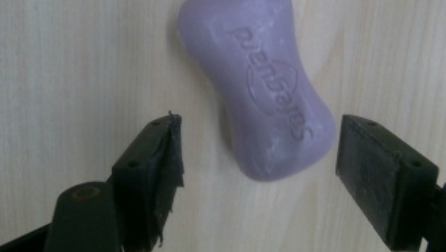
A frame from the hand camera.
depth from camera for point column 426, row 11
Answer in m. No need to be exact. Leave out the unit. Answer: 0.16
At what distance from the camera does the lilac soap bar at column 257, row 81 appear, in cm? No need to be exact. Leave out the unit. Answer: 13
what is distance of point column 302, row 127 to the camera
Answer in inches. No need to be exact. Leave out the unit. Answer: 5
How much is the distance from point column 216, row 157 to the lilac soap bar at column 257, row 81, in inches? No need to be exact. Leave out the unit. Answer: 2
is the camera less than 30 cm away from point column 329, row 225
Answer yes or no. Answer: yes
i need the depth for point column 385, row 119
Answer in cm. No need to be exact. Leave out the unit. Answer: 18
